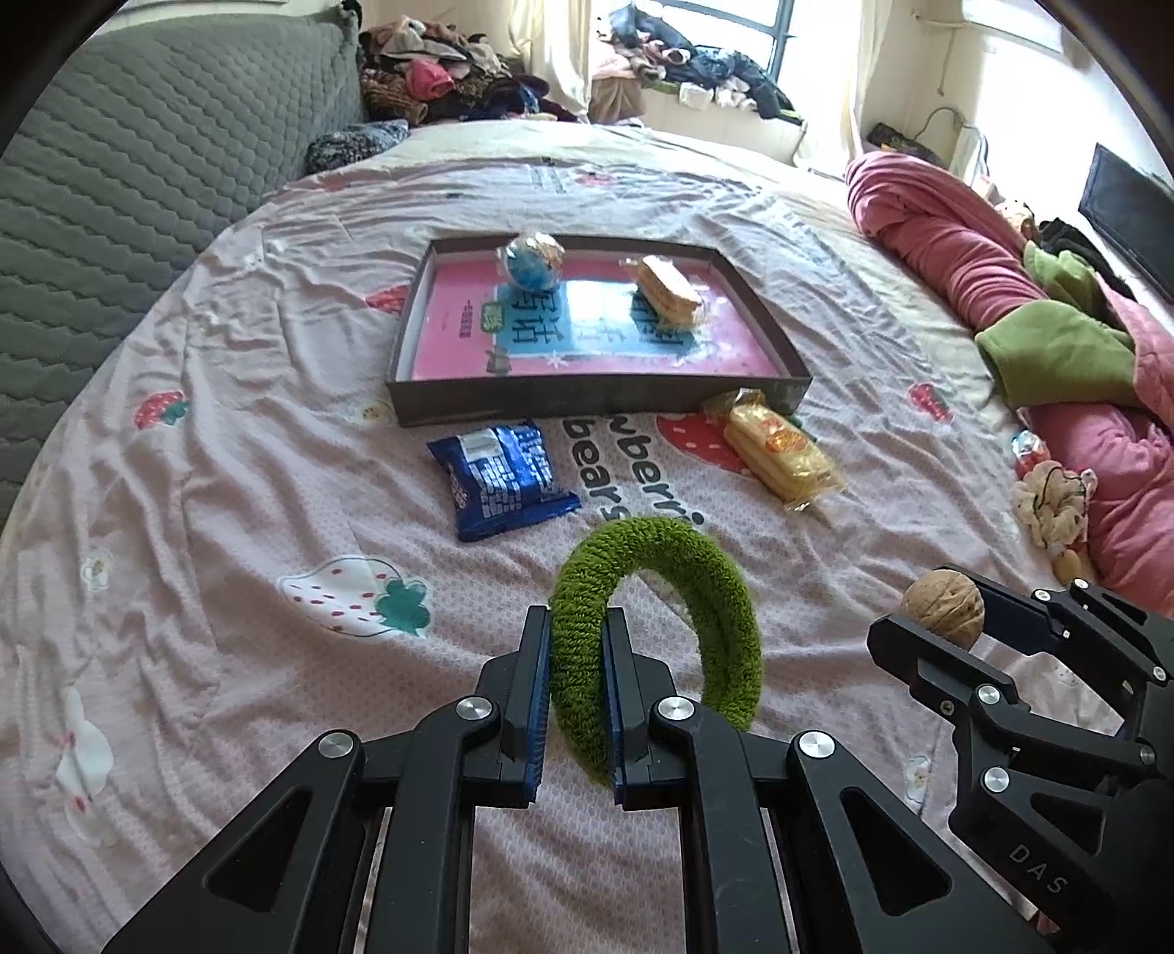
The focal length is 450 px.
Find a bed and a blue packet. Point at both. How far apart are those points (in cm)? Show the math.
Bed: at (221, 456), depth ≈ 23.6 cm
Blue packet: at (501, 478), depth ≈ 24.0 cm
Gap across the image ≈ 20.2 cm
Depth gap = 24.0 − 23.6 = 0.4 cm
Distance = √(gap across the image² + depth gap²) = √(20.2² + 0.4²) = 20.2 cm
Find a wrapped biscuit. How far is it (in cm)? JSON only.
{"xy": [668, 290], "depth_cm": 35.4}
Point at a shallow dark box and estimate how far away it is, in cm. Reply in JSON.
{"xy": [599, 397], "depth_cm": 29.3}
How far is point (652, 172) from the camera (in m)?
0.70
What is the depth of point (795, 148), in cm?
201.1
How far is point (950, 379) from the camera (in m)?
0.41
